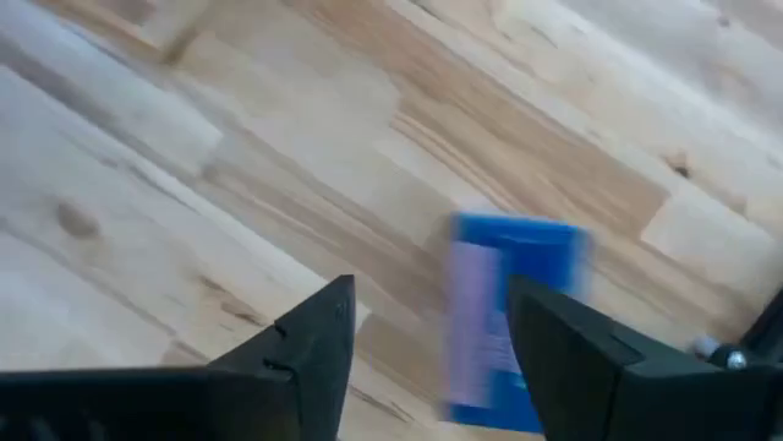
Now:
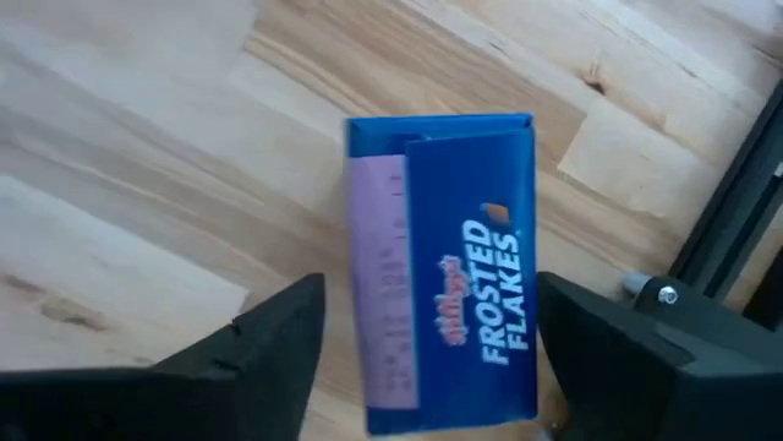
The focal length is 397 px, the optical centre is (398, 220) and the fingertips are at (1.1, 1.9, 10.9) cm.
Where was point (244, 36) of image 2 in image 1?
[391, 116]
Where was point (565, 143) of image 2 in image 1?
[648, 217]
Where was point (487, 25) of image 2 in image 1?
[588, 115]
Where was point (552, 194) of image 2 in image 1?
[632, 258]
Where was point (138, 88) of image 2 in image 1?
[308, 148]
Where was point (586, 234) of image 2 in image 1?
[661, 296]
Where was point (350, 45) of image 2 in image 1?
[475, 129]
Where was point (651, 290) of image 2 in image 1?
[721, 356]
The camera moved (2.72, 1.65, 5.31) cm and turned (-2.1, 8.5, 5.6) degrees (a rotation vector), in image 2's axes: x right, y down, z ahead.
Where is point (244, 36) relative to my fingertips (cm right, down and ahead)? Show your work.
Same point in image 1: (391, 116)
Lens distortion: small
Without the rotation = (391, 116) rotated by (2.1, -8.5, -5.6) degrees = (320, 103)
Parallax in x = 320 - 244 = 76 px
Pixels from centre = 320 - 398 = -78 px
Depth = (focal length * move right - pixels from centre * move ahead) / parallax = (397 * 2.72 - (-78) * 5.31) / 76 = (1079.84 - (-414.18)) / 76 = 1494.02 / 76 = 19.7 cm
Right of the camera ≈ -7.7 cm
Down from the camera ≈ -9.2 cm
From the fingertips = (right, down, depth) - fingertips = (-7.7, -9.2, 19.7) - (1.1, 1.9, 10.9) = (-8.8, -11.1, 8.8) cm
Between the fingers? no
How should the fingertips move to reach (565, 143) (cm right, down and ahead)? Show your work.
Same point in image 1: (648, 217)
Lens distortion: small
Without the rotation = (648, 217) rotated by (2.1, -8.5, -5.6) degrees = (571, 183)
Parallax in y = 183 - 143 = 40 px
Pixels from centre = 183 - 220 = -37 px
Depth = (focal length * move down - pixels from centre * move ahead) / parallax = (397 * 1.65 - (-37) * 5.31) / 40 = (655.05 - (-196.47)) / 40 = 851.52 / 40 = 21.3 cm
Right of the camera = (x - centre x) * depth / focal length = (565 - 398) * 21.3 / 397 = 9.0 cm
Down from the camera = (y - centre y) * depth / focal length = (143 - 220) * 21.3 / 397 = -4.1 cm
From the fingertips = (right, down, depth) - fingertips = (9.0, -4.1, 21.3) - (1.1, 1.9, 10.9) = (7.9, -6.0, 10.4) cm
Between the fingers? no
